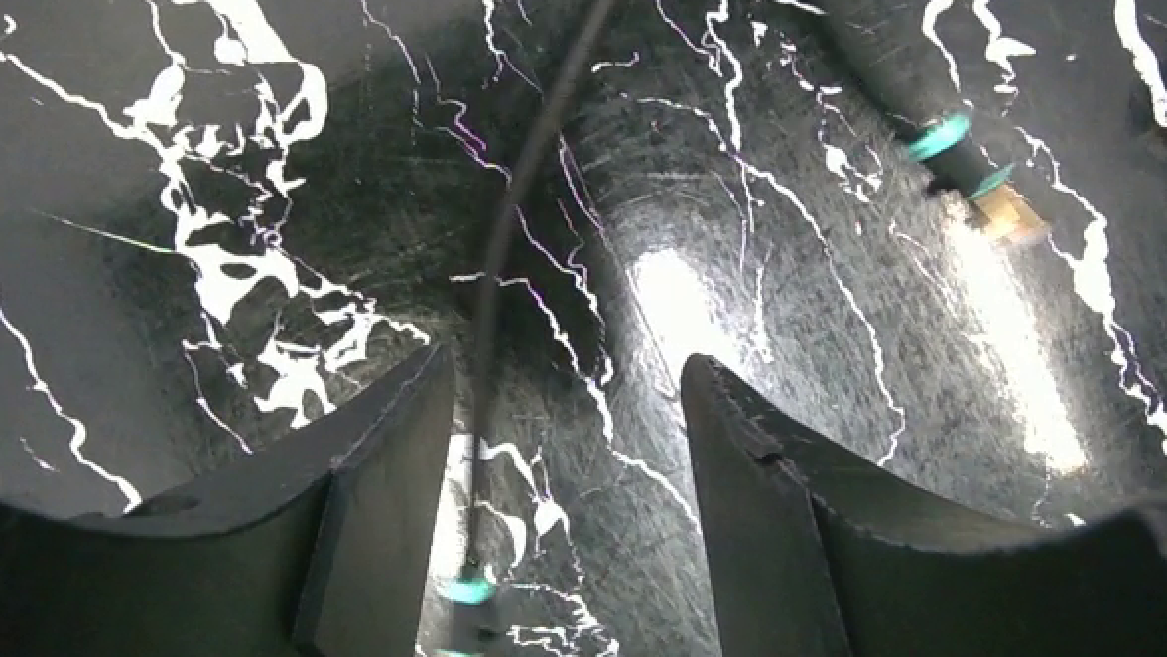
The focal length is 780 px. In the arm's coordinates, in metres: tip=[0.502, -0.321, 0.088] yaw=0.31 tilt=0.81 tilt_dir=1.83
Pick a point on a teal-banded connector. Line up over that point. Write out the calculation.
Teal-banded connector: pixel (943, 147)
Spot straight below the gripper: (555, 328)
Gap right in the picture ~ 0.109 m
Gap up in the picture ~ 0.053 m
Picture right, in the arm's axes = (cos(yaw), sin(yaw)) = (cos(0.31), sin(0.31)) = (0.952, 0.305)
Picture up, in the arm's axes = (-sin(yaw), cos(yaw)) = (-0.305, 0.952)
Move = gap right * picture right + gap up * picture up = 0.109 * (0.952, 0.305) + 0.053 * (-0.305, 0.952) = (0.088, 0.084) m
Target = tip + move = (0.502, -0.321) + (0.088, 0.084) = (0.590, -0.237) m
Distance to move = sqrt(0.088**2 + 0.084**2) = 0.122 m
Lined up before the move (within 0.02 m)? 0.122 >= 0.02, so no
